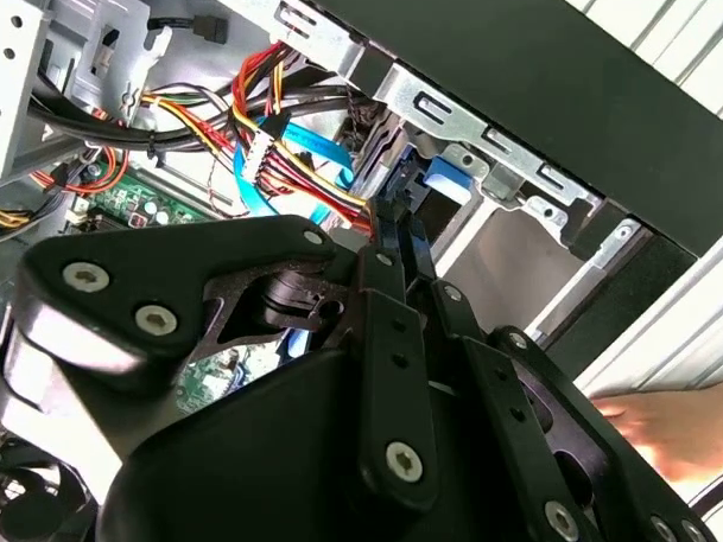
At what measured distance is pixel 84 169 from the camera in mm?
300

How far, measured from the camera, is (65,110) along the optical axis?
0.215 meters

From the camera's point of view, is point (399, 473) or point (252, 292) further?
point (252, 292)

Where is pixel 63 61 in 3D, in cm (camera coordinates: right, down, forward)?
(-18.1, -12.8, 27.8)

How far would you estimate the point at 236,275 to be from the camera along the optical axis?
9.2cm

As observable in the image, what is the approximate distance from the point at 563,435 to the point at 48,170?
298 mm

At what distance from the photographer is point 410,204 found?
0.172 metres

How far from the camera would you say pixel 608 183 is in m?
0.147

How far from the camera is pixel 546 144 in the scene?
14.2 centimetres

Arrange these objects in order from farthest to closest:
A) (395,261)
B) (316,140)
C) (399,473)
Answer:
(316,140) > (395,261) > (399,473)

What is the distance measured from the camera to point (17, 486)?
0.339 meters

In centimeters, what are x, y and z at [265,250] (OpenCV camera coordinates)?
(-2.0, -0.4, 9.8)

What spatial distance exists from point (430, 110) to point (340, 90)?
0.338ft

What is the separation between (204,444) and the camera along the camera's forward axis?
0.063 m

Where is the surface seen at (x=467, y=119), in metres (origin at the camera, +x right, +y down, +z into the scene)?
(0.032, -0.046, 0.143)

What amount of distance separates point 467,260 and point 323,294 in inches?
8.62

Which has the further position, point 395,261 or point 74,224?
point 74,224

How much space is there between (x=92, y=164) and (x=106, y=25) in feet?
0.330

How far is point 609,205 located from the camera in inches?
6.10

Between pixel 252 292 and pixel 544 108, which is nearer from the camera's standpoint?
pixel 252 292

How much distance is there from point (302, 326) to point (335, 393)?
1.55 inches

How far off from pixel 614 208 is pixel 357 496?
13.5 centimetres

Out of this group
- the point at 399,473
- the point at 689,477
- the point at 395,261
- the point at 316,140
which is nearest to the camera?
the point at 399,473
